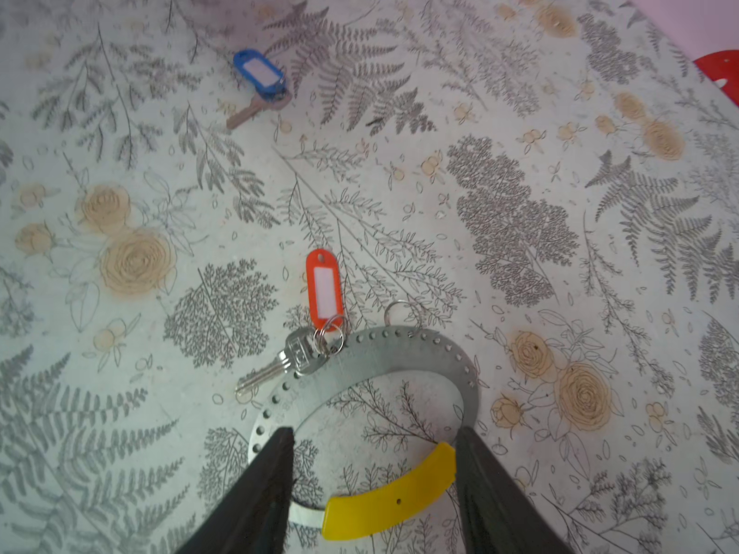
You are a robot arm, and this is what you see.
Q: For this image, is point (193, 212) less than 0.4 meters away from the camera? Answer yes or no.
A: yes
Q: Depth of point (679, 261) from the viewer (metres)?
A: around 0.241 meters
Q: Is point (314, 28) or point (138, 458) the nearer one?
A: point (138, 458)
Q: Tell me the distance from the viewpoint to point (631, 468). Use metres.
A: around 0.194 meters
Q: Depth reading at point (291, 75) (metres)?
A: around 0.238 meters
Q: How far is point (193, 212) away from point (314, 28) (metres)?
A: around 0.178 meters
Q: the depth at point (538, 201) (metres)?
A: around 0.239 meters
